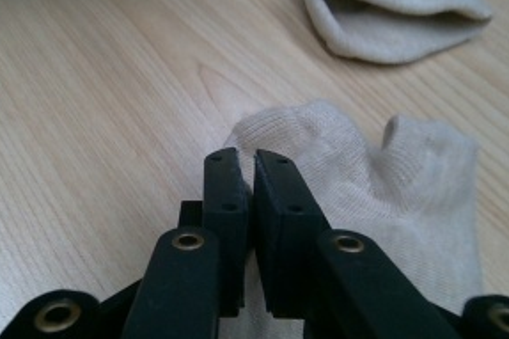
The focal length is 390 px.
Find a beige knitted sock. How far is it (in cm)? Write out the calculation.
Position in the image: (392, 11)
Edge pixels: (307, 9), (490, 9)
Span in pixels = 490 - 307 = 183 px
Real span: about 8.7 cm
Distance from the camera = focal length * real span / span in pixels = 390 * 8.7 / 183 = 18.5 cm
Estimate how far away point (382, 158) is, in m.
0.105
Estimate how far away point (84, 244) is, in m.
0.122
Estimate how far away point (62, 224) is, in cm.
12.4
